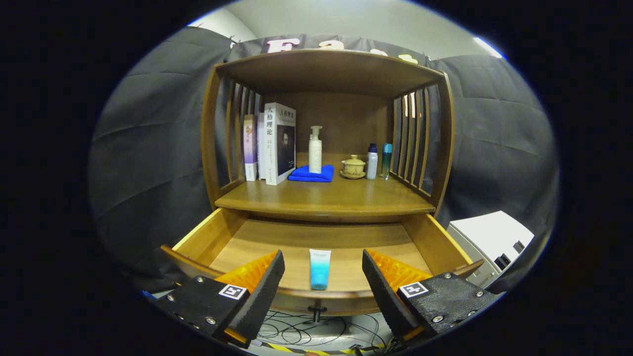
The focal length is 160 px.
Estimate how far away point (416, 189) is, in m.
0.399
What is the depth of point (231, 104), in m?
0.330
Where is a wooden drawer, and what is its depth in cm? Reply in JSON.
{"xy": [234, 236], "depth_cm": 35.7}
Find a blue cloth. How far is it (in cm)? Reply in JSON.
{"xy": [299, 174], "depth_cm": 49.9}
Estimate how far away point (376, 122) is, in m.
0.573
